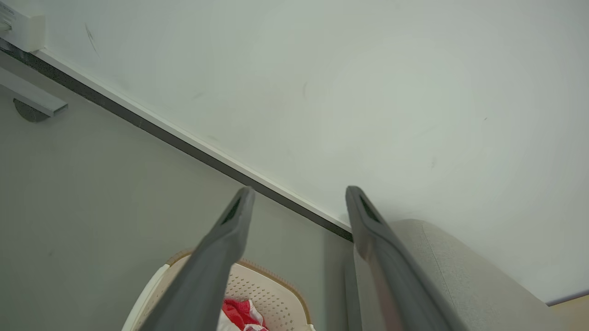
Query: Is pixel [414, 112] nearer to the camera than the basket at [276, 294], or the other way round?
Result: the basket at [276, 294]
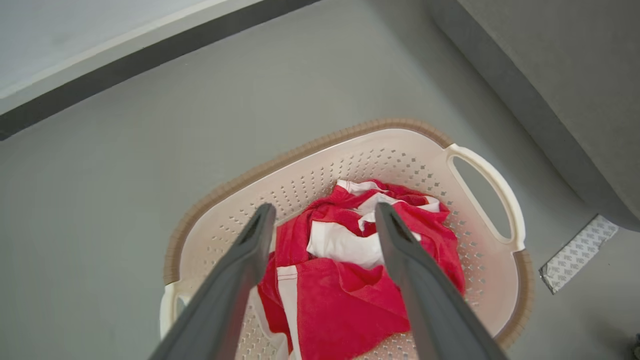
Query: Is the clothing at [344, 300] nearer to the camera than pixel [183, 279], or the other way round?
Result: pixel [183, 279]
